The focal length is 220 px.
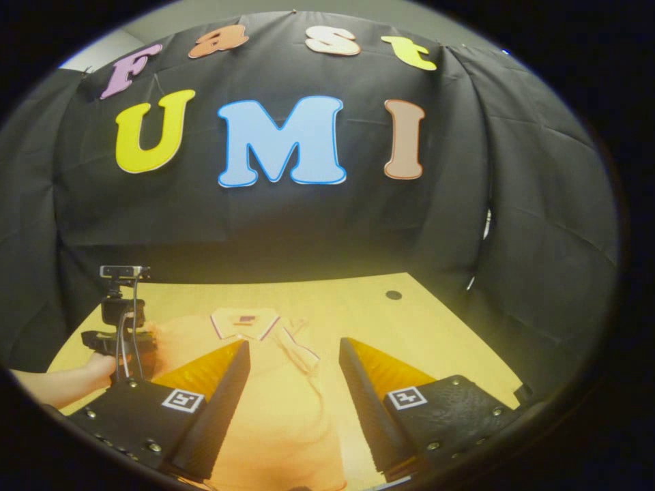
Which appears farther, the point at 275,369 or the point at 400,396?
the point at 275,369

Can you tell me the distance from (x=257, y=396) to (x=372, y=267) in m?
0.572

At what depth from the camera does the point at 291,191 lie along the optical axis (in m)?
0.567

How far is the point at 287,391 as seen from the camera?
0.300 meters

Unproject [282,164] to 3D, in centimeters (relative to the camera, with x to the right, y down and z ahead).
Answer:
(-11.2, -24.7, 53.3)

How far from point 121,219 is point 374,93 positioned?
91.8 centimetres

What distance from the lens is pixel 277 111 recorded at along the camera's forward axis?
0.481m

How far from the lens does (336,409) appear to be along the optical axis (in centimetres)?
27.2

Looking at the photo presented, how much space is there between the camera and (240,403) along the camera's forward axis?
254 millimetres

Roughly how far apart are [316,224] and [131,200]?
0.595 meters

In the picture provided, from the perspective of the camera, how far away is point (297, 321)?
0.492 meters

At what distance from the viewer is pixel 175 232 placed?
52.6cm

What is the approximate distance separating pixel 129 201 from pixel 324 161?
0.616m

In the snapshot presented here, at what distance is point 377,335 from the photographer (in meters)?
0.469

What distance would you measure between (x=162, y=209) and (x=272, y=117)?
438 mm

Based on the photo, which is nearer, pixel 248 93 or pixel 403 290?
pixel 248 93

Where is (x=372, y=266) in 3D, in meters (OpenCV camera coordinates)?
(0.155, 0.082, 0.736)

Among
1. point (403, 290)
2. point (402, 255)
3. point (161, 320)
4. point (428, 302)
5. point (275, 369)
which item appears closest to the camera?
point (275, 369)

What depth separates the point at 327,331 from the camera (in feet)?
1.560

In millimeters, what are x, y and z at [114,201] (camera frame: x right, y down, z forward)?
(-671, -174, 429)

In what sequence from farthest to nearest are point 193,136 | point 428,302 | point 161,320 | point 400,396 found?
point 428,302
point 193,136
point 161,320
point 400,396

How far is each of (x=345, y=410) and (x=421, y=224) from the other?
2.161ft

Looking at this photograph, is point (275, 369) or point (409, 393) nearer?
point (409, 393)
